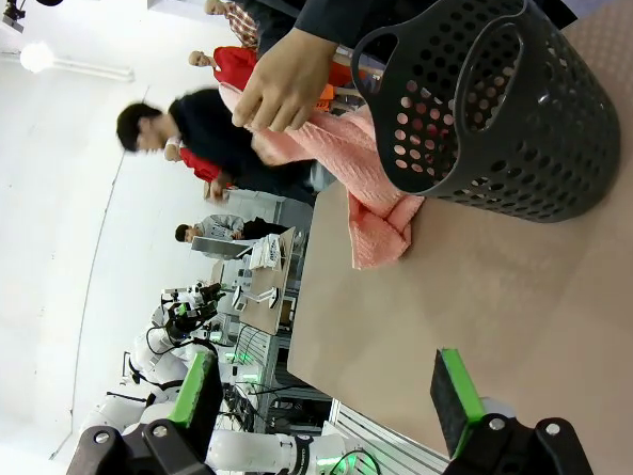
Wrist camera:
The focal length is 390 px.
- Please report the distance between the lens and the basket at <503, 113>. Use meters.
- 0.252 m or so.
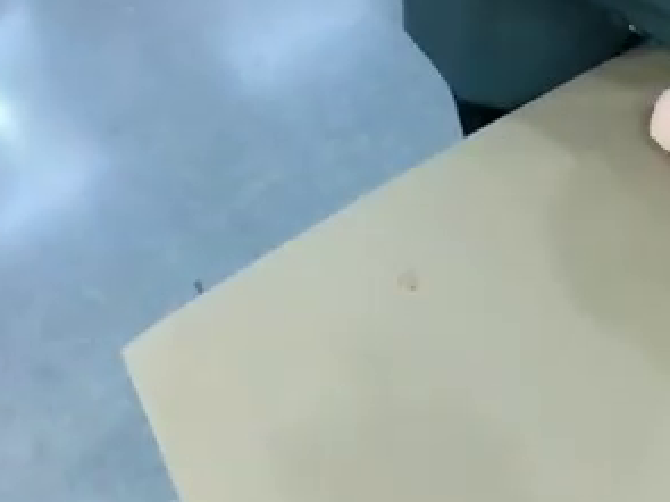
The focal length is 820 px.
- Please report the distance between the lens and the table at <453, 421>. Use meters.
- 0.622 m or so.
